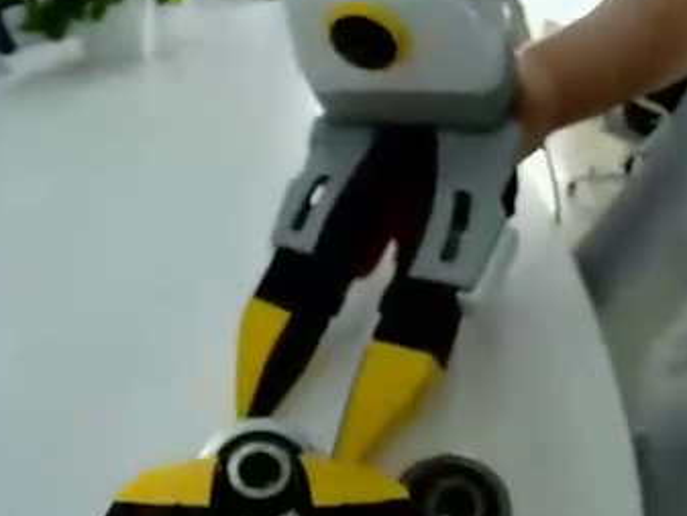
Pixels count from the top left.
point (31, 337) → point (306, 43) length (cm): 17.7
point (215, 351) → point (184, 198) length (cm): 13.4
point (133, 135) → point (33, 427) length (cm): 29.9
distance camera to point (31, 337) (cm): 16.3
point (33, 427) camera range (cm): 12.9
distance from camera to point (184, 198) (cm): 27.0
